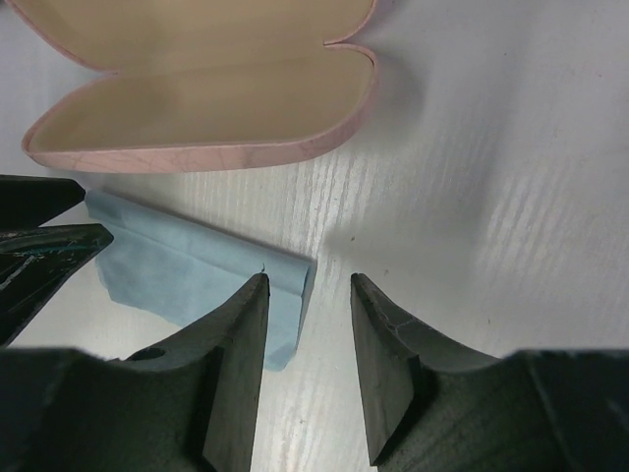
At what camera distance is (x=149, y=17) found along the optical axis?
0.17m

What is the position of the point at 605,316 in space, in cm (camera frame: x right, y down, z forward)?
(10.8, 2.9, 14.1)

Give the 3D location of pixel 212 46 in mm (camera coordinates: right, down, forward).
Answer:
(-45, -84, 168)

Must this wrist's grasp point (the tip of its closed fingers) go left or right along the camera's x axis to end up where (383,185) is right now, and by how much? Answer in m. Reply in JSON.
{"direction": "right", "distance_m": 0.031}

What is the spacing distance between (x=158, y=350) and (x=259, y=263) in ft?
0.37

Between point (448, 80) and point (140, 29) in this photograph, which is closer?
point (448, 80)

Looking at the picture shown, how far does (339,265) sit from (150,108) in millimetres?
117

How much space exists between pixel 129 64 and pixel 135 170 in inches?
2.92

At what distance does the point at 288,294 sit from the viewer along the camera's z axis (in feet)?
0.61

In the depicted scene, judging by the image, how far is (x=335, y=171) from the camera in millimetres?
166

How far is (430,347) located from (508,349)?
99mm

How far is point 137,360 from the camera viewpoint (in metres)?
0.07

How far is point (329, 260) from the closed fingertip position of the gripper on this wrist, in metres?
0.03

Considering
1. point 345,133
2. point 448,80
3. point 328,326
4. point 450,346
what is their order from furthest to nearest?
point 328,326, point 448,80, point 345,133, point 450,346

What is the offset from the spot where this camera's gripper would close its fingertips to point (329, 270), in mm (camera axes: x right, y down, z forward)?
(9, -1, 29)

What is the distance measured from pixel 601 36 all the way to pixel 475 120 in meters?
0.04

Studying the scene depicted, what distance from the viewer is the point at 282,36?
0.16 metres

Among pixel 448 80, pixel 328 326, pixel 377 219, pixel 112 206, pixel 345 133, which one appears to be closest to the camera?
pixel 345 133

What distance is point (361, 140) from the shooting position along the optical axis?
159mm

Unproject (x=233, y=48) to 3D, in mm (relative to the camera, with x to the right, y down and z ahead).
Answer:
(-35, -81, 164)

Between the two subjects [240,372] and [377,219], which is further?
[377,219]

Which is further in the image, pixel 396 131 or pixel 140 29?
pixel 140 29

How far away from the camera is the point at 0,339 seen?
0.18 m

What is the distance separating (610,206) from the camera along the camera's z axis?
0.13 meters

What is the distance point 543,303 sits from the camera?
14.7cm

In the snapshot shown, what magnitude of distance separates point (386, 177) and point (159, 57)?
12.0 cm

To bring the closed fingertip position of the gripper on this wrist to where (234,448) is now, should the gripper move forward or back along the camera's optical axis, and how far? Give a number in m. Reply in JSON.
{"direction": "back", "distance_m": 0.067}
